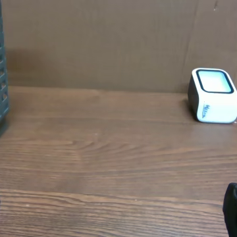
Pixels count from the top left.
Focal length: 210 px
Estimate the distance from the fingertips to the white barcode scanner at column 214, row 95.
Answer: The gap is 431 mm.
